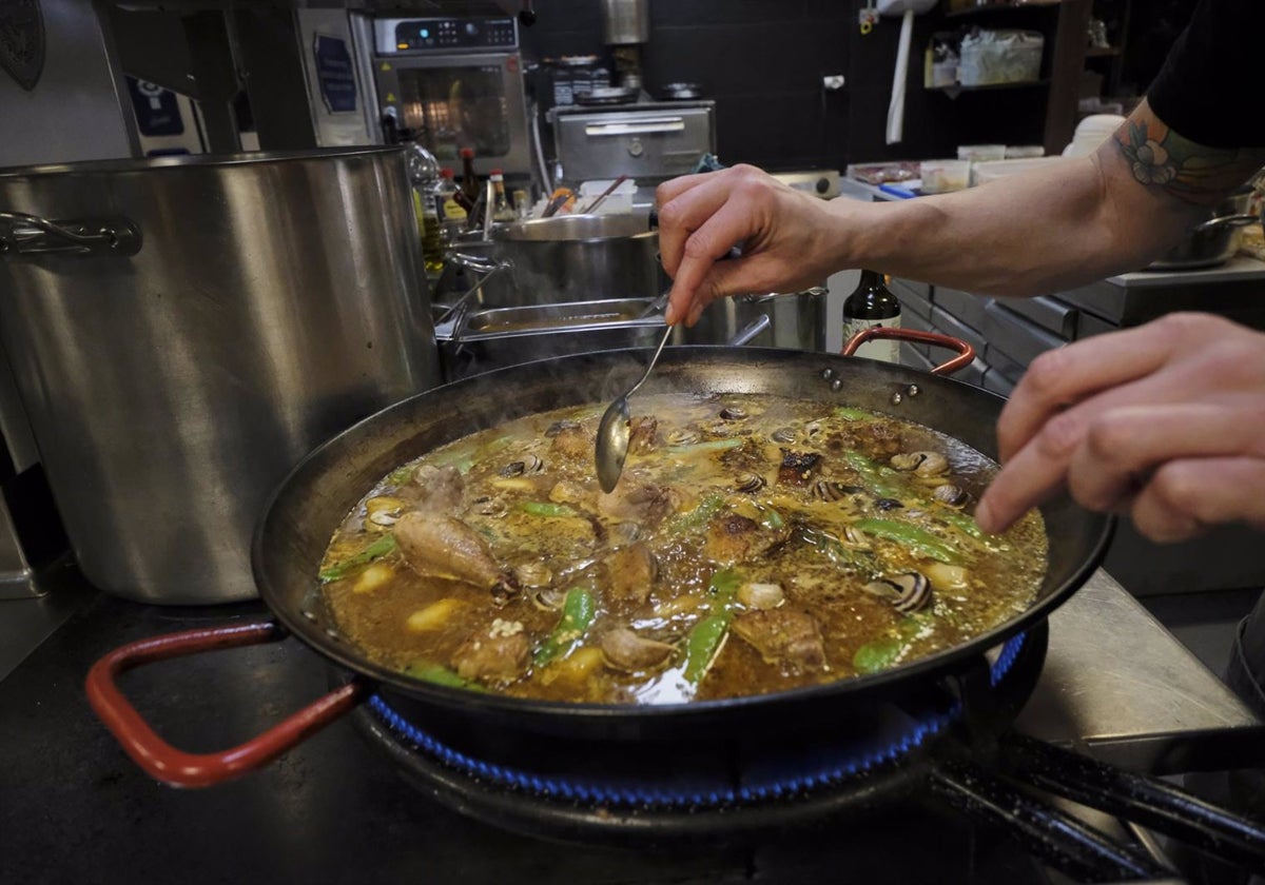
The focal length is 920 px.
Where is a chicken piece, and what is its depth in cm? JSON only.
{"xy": [451, 552], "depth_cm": 60.3}
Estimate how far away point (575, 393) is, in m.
0.87
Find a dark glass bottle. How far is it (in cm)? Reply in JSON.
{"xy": [873, 314], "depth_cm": 105.2}
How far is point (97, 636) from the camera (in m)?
0.66
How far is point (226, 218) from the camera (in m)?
0.60
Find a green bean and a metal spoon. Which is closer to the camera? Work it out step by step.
Green bean: pixel (711, 625), depth: about 54.9 cm
Metal spoon: pixel (619, 429), depth: about 72.1 cm
Compare the depths: 54.9 < 72.1
Answer: green bean
